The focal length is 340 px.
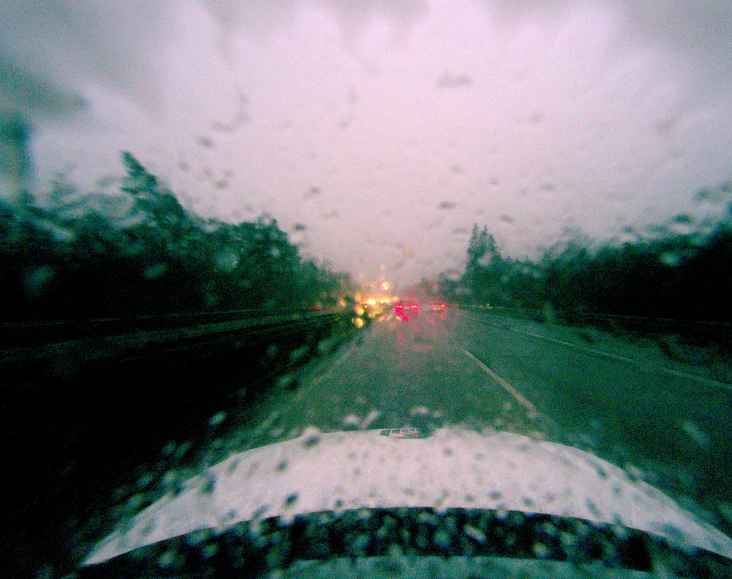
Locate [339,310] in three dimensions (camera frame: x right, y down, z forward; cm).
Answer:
(-152, 128, 2103)

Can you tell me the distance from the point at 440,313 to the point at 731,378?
35.2 metres

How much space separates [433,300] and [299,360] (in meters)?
33.4

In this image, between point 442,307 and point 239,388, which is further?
point 442,307

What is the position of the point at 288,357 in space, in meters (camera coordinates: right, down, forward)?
(-1.75, 1.55, 8.13)

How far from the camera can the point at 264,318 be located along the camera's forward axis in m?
10.5

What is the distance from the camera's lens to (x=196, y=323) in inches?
260

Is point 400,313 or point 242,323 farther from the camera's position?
point 400,313

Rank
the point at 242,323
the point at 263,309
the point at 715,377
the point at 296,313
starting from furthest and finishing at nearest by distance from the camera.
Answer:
1. the point at 296,313
2. the point at 263,309
3. the point at 242,323
4. the point at 715,377

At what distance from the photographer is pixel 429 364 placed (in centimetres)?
793

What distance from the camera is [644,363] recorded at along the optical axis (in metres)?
7.38

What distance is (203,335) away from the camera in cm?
805

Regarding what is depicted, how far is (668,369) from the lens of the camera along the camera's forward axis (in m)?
6.65

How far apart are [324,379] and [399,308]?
66.6ft

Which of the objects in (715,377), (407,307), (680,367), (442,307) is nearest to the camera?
(715,377)

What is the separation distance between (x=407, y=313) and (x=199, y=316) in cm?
2100

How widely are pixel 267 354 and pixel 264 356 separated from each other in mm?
251

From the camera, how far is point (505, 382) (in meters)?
6.02

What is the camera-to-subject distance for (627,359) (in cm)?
794

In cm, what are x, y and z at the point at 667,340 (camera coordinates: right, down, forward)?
(1093, 180, 1134)

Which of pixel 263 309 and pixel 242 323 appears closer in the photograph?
pixel 242 323

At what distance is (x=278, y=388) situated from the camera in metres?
6.29

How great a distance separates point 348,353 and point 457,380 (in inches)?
178
